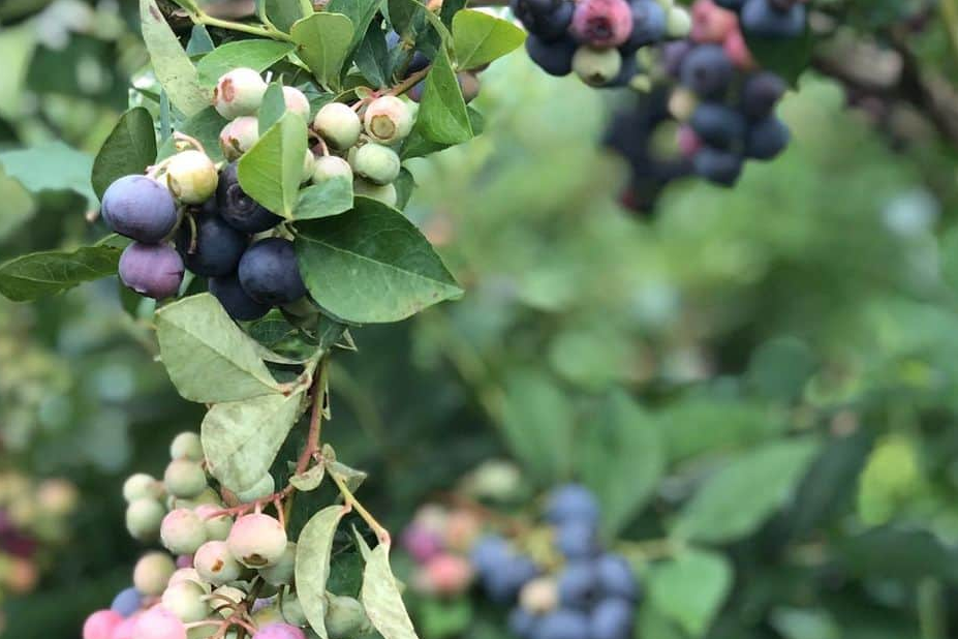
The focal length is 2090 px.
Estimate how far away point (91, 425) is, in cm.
88.0
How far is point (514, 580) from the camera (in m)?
0.694
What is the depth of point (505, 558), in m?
0.701
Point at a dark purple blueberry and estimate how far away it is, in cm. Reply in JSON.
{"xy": [140, 209], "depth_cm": 38.8}
